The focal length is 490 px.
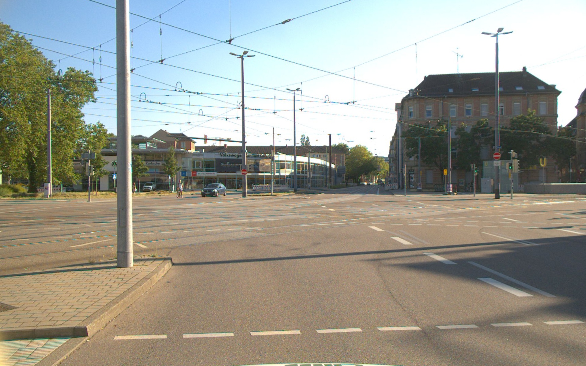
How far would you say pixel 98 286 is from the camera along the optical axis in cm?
678

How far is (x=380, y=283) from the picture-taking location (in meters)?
8.08

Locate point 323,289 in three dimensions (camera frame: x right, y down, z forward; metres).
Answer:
(0.46, 1.52, 7.46)

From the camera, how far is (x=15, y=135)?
188 feet

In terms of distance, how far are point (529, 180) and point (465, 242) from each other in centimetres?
7308

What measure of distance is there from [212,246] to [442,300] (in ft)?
21.5

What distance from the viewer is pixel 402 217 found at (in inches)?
844

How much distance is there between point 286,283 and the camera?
7.83 m

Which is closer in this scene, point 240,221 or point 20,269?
point 20,269

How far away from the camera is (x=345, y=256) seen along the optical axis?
10720 mm

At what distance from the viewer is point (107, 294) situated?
6336mm

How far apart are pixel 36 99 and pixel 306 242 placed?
5545cm

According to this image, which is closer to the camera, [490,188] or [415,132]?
[490,188]

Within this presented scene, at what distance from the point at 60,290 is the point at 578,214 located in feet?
80.1

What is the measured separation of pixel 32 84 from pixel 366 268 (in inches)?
2290

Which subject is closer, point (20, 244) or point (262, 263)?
point (262, 263)

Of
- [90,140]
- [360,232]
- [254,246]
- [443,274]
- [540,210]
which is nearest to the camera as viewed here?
[443,274]

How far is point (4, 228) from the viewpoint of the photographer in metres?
17.5

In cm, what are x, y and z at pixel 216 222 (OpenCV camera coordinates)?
(-298, 147, 1921)

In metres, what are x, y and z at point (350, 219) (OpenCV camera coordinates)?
(2.39, 1.43, 20.53)

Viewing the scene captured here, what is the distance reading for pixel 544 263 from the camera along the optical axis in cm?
1015

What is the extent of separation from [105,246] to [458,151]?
74.0 m

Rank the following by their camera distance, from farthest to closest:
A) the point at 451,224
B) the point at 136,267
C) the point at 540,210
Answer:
1. the point at 540,210
2. the point at 451,224
3. the point at 136,267
